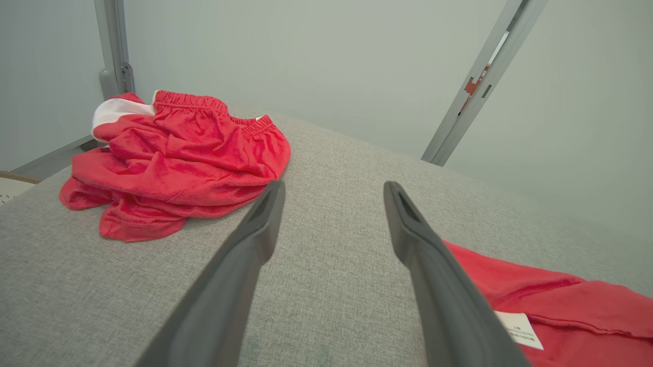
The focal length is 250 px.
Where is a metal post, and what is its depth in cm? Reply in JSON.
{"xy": [479, 87], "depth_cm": 63.2}
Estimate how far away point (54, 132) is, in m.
0.57
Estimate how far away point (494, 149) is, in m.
0.70
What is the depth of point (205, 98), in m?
0.26
